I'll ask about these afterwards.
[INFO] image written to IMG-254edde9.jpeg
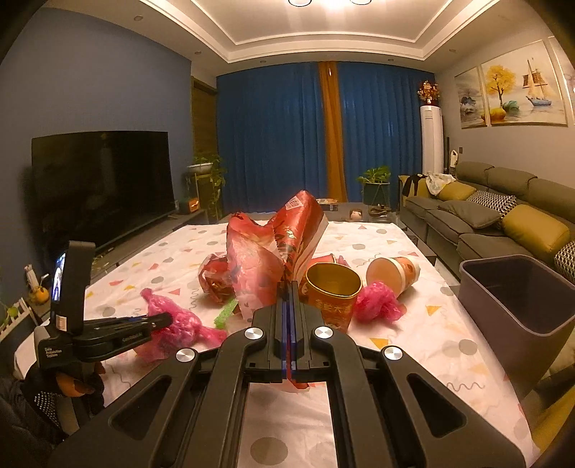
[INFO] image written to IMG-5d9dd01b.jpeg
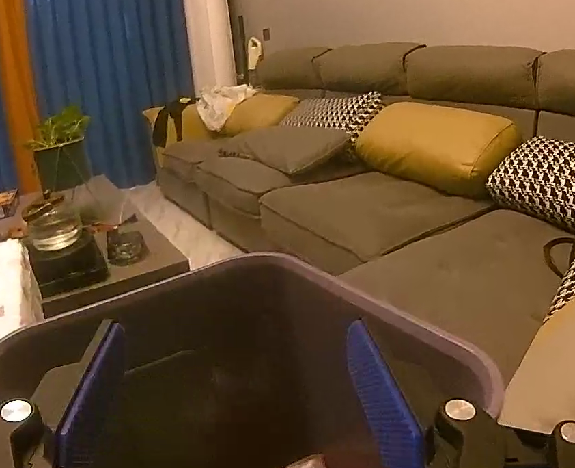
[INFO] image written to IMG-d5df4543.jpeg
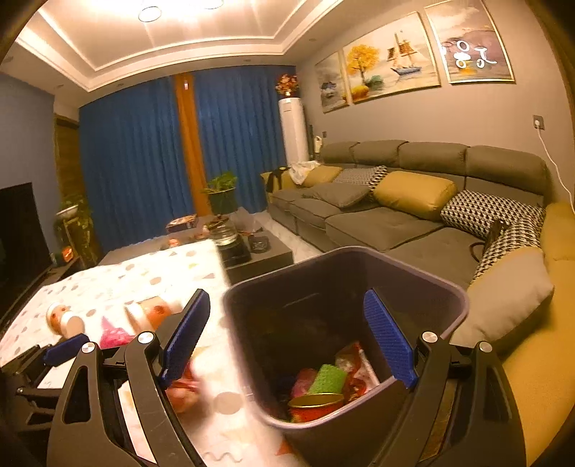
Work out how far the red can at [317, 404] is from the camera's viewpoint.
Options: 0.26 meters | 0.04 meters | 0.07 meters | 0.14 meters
0.26 meters
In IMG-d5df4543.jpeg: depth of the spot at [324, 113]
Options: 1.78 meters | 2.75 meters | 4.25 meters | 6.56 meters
2.75 meters
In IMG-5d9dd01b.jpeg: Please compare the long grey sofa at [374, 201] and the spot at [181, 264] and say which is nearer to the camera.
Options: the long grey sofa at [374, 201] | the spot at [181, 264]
the spot at [181, 264]
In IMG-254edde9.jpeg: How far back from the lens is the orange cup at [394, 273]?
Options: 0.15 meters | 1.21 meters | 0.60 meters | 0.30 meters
0.30 meters
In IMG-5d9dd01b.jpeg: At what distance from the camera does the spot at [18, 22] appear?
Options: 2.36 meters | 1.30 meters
2.36 meters
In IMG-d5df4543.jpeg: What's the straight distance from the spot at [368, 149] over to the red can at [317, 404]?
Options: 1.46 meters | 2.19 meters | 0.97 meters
2.19 meters
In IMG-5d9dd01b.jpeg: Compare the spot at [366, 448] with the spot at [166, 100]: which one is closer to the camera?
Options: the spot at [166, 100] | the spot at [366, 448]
the spot at [366, 448]
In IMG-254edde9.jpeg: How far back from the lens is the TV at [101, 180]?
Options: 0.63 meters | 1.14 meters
1.14 meters
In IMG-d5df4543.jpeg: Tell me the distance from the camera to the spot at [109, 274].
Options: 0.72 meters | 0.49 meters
0.49 meters
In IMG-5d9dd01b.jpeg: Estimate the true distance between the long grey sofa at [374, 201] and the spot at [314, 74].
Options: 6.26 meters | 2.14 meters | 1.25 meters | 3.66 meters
1.25 meters
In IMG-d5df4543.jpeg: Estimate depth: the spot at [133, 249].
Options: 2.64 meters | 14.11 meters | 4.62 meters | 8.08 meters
2.64 meters
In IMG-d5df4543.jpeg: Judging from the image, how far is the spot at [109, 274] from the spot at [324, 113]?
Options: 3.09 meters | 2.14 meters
3.09 meters
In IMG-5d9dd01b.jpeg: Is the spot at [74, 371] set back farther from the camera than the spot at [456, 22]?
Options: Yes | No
No
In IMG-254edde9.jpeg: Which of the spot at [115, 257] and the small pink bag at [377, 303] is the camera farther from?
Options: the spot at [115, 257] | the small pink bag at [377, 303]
the spot at [115, 257]
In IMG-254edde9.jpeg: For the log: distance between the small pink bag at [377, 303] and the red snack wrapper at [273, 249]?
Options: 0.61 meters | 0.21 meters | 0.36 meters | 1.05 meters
0.21 meters
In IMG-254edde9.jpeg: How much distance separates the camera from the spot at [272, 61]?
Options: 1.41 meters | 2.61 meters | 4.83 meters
2.61 meters
